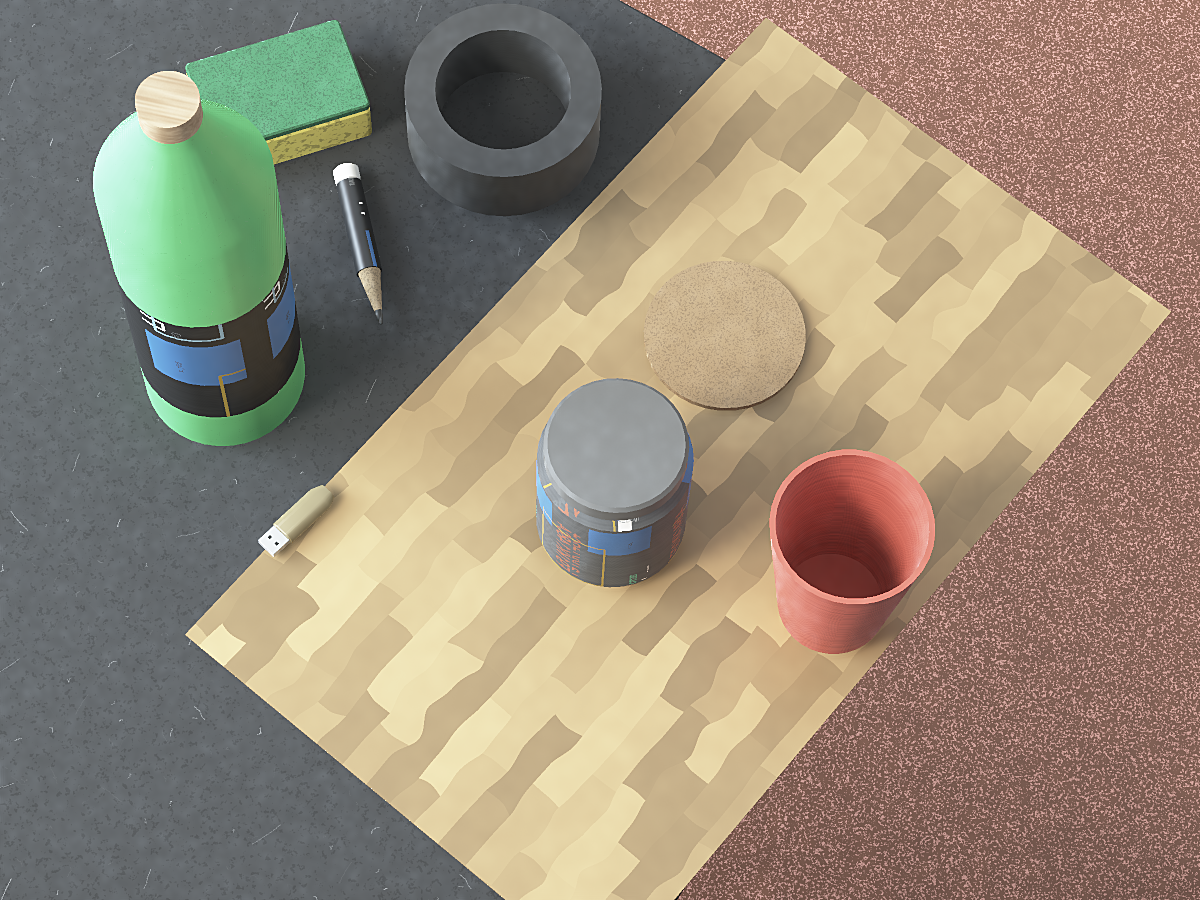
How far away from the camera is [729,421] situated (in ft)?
5.706

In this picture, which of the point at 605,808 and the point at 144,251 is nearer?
the point at 144,251

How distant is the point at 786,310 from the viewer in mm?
1762

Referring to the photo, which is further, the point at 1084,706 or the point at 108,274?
the point at 1084,706

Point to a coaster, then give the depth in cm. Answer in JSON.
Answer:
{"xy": [724, 335], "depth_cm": 175.5}

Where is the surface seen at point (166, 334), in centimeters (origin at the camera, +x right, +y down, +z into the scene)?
(-22.0, -5.9, 159.9)

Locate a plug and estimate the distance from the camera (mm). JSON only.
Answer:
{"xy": [297, 520], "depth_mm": 1700}

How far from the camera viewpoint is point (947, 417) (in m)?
1.743

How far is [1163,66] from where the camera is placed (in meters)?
2.737

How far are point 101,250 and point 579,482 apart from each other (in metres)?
0.342

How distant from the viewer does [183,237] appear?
4.937ft

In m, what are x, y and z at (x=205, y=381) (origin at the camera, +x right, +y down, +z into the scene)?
(-0.206, -0.036, 1.647)

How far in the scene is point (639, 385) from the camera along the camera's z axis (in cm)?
162.7

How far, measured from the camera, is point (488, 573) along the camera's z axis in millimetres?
1702

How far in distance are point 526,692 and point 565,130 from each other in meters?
0.317

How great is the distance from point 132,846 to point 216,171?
1.228 feet

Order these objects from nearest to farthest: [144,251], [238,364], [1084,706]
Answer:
[144,251]
[238,364]
[1084,706]

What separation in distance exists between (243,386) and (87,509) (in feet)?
0.401

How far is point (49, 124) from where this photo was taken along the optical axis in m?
1.801
